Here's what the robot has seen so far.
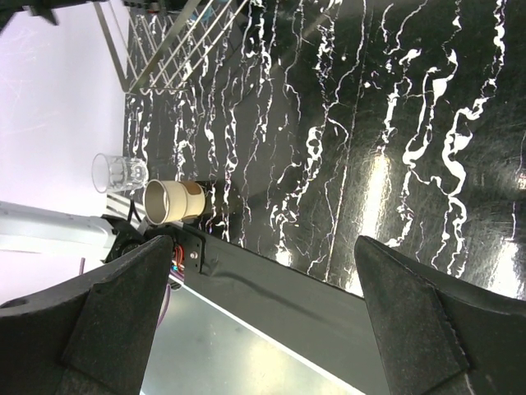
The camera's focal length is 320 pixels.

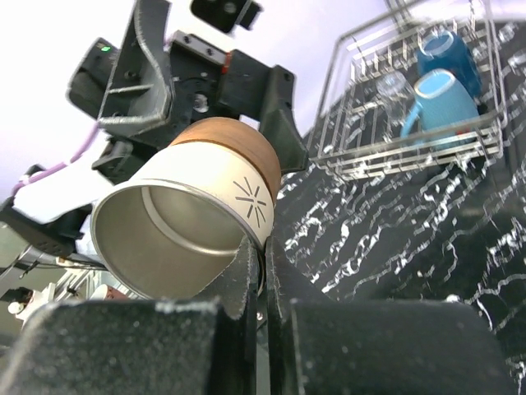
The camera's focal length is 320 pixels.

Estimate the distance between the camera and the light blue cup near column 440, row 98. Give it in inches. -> 18.2 inches
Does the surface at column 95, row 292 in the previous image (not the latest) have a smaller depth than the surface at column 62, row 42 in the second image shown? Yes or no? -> Yes
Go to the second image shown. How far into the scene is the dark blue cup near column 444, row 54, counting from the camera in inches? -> 19.3 inches
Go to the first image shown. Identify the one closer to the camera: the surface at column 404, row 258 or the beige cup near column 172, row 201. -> The surface at column 404, row 258
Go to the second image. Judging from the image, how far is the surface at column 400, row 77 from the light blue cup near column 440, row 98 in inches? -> 5.8 inches
